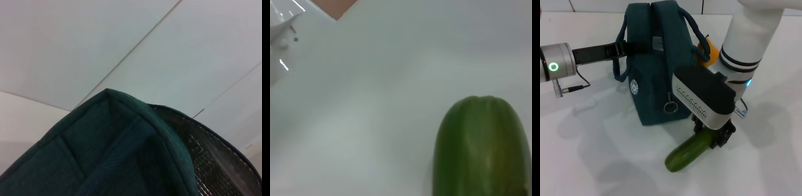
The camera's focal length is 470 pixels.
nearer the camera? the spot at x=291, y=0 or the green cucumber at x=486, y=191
the green cucumber at x=486, y=191
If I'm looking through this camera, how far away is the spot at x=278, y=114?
23.0 cm
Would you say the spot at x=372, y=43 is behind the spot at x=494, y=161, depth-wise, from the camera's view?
yes
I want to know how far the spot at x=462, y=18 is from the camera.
25.1 cm
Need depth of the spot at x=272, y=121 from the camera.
22.9 cm
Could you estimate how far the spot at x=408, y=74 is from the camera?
24.1 cm
